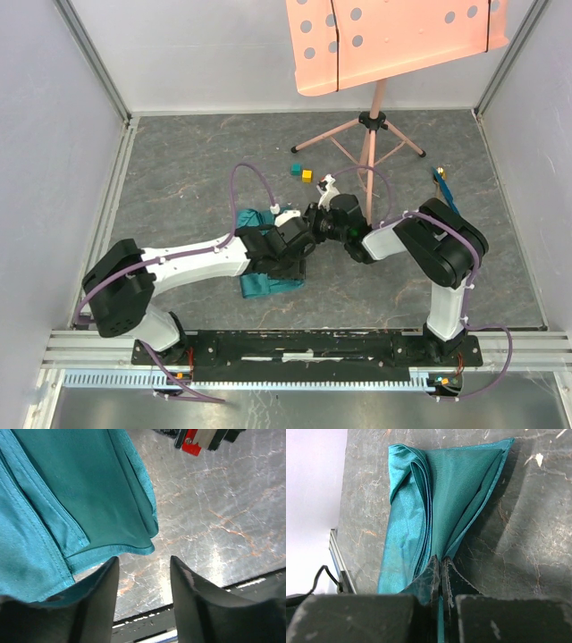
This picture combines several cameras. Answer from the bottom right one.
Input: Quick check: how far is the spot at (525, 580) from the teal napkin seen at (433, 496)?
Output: about 10.4 centimetres
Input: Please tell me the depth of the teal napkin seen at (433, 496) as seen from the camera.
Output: about 17.7 centimetres
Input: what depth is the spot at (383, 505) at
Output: about 31.2 centimetres
